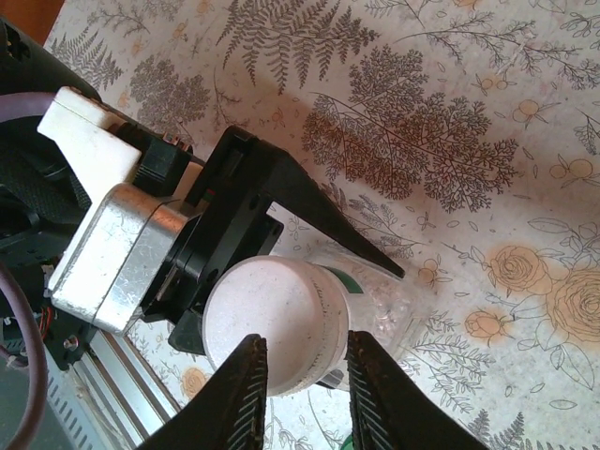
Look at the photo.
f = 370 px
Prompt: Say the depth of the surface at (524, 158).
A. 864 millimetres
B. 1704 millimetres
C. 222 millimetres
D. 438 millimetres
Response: C

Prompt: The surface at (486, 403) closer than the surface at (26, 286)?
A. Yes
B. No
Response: A

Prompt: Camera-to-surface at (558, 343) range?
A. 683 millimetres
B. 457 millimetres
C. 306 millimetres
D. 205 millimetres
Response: D

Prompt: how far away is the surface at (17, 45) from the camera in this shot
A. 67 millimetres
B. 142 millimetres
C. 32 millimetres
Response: B

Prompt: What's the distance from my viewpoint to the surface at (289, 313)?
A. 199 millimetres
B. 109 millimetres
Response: B

